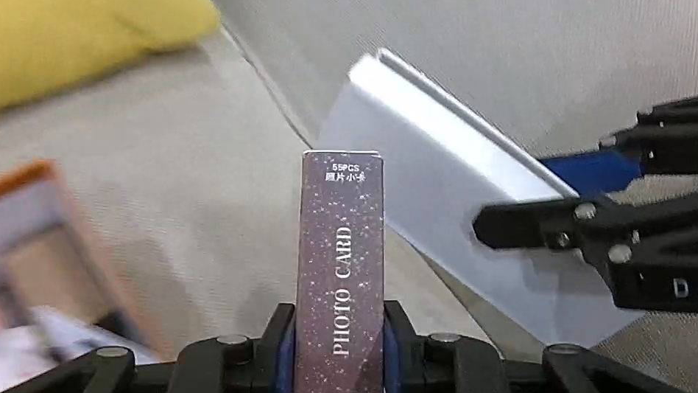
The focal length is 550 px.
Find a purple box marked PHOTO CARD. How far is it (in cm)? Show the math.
Position in the image: (339, 304)
Edge pixels: (296, 303), (384, 307)
Size in the image = sqrt((384 - 296)**2 + (307 - 303)**2) = 88 px
True size ~ 2.2 cm
Distance = focal length * true size / size in the image = 550 * 2.2 / 88 = 13.8 cm
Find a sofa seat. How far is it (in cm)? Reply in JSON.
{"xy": [163, 149], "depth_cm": 37.2}
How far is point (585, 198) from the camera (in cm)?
15.5
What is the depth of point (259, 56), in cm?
46.9
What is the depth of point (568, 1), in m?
0.290
